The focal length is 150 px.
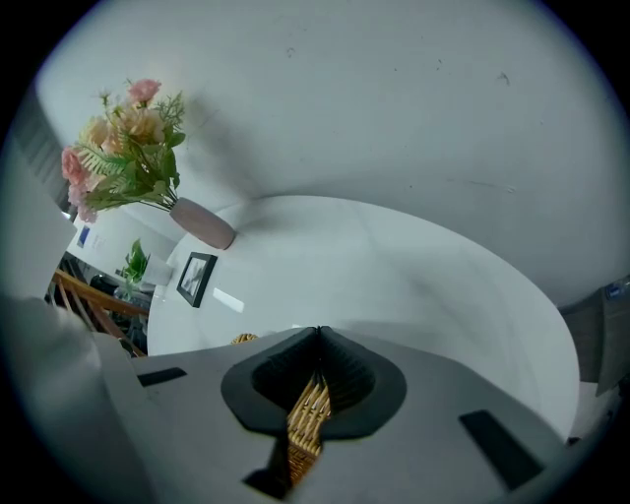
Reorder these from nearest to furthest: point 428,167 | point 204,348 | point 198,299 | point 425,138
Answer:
point 425,138 → point 428,167 → point 204,348 → point 198,299

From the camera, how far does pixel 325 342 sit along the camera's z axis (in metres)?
0.10

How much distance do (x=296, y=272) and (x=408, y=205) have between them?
7.99 inches

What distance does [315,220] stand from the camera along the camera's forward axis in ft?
0.73

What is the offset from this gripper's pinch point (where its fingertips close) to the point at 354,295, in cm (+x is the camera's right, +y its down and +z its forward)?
(4.6, -0.8, 4.4)

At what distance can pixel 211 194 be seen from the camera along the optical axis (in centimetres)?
34.0

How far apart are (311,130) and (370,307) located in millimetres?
216

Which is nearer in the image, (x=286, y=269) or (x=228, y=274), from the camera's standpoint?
(x=286, y=269)

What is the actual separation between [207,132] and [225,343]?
341 mm

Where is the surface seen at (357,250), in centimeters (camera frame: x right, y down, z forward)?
(4.7, -0.4, 17.2)

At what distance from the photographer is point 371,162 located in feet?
0.57

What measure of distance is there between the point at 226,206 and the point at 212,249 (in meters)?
0.14

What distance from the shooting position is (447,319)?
10.3 cm

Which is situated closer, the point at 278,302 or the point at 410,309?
the point at 410,309

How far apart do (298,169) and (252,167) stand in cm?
9.1

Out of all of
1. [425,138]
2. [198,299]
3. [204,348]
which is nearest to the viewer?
[425,138]

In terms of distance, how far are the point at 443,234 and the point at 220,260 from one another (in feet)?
1.26

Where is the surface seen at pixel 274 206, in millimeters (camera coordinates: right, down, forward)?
(-89, -96, 287)

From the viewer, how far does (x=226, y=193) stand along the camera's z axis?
0.32m

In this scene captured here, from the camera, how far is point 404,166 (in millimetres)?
161

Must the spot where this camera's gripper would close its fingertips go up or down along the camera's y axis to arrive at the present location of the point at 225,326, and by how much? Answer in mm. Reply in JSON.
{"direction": "down", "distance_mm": 64}

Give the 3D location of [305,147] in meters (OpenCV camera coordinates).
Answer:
(-0.017, -0.146, 0.178)

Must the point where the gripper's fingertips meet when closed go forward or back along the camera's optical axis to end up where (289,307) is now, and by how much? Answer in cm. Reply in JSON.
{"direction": "forward", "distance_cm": 6.8}

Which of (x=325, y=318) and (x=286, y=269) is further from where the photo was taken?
(x=286, y=269)

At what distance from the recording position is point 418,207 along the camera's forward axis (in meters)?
0.21

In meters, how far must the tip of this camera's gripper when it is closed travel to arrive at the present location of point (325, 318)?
0.05

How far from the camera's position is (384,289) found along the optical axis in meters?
0.14
